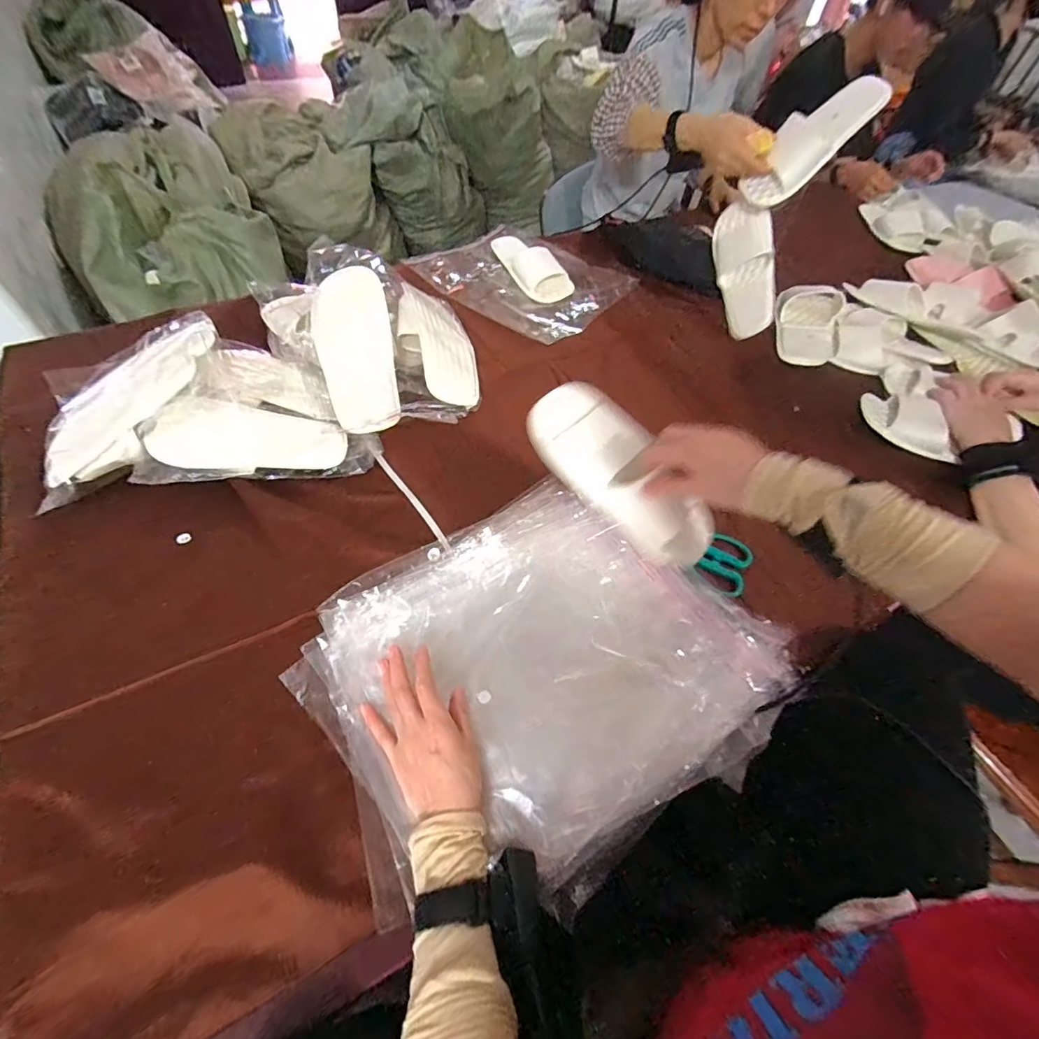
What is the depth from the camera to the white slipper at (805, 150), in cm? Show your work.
Edges: (743, 204), (874, 76)
True span across the line of sight ≈ 29.6 cm
Apparent span = √((874 - 743)² + (204 - 76)²) = 183 px
Focal length ≈ 480 px
Depth = focal length × true span / apparent span = 480 × 29.6 / 183 = 77.6 cm
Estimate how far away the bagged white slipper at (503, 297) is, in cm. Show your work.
Edges: (404, 261), (584, 330)
True span across the line of sight ≈ 39.2 cm
Apparent span = √((584 - 404)² + (330 - 261)²) = 193 px
Depth = focal length × true span / apparent span = 480 × 39.2 / 193 = 97.5 cm
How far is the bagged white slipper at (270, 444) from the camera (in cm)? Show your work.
Edges: (141, 444), (376, 436)
True span across the line of sight ≈ 31.3 cm
Apparent span = √((376 - 141)² + (444 - 436)²) = 235 px
Depth = focal length × true span / apparent span = 480 × 31.3 / 235 = 63.9 cm
